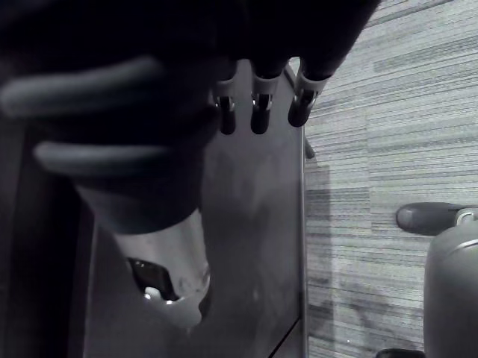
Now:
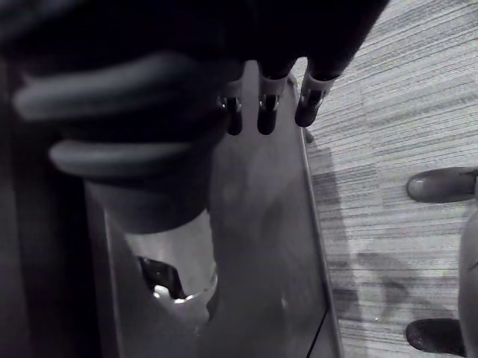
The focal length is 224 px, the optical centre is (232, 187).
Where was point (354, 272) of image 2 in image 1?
[333, 291]
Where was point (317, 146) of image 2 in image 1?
[317, 163]
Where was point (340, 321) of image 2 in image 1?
[312, 339]
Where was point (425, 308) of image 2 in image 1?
[397, 337]
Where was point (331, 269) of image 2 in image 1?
[312, 285]
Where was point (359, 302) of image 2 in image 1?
[334, 322]
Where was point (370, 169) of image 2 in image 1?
[364, 192]
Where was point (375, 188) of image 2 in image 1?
[366, 211]
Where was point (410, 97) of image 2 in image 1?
[411, 129]
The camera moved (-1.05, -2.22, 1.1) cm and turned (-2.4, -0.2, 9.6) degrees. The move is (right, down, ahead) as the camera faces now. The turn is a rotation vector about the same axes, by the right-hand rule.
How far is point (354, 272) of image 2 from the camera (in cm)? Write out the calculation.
Match in image 1: (333, 291)
Lens distortion: small
Corrected for the turn = (333, 291) rotated by (2.4, 0.2, -9.6) degrees = (347, 262)
Disparity in y = 262 - 272 = -10 px
Pixels from centre = 262 - 187 = 75 px
Depth = (focal length * move down - pixels from centre * move ahead) / disparity = (224 * (-2.22) - 75 * 1.1) / (-10) = (-497.28 - 82.5) / (-10) = -579.78 / (-10) = 58.0 cm
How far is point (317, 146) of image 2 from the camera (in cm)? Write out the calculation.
Match in image 1: (317, 163)
Lens distortion: small
Corrected for the turn = (317, 163) rotated by (2.4, 0.2, -9.6) degrees = (312, 139)
Disparity in y = 139 - 146 = -7 px, too small to triangulate
Estimated depth ~ 65.4 cm
